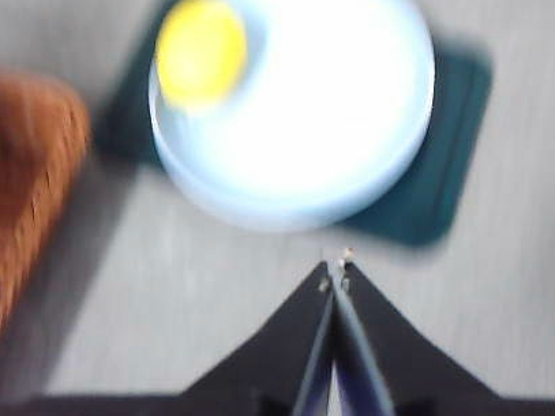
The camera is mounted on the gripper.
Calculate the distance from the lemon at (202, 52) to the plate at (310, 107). From the lemon at (202, 52) to the plate at (310, 107) it is 8.4 centimeters.
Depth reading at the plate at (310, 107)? The plate at (310, 107) is at a depth of 43.7 centimeters.
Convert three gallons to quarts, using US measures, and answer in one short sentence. Three US gallons is 12 quarts.
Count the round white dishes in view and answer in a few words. One white dish
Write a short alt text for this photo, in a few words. Blurry white dish holding a yellow object
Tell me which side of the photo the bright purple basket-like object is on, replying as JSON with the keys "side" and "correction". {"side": "left", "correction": "The basket-like object is orange-brown, not bright purple."}
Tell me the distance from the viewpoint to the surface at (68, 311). Relative to the camera, the surface at (68, 311) sits at a depth of 42.5 centimeters.
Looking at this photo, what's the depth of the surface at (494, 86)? The surface at (494, 86) is at a depth of 43.0 centimeters.
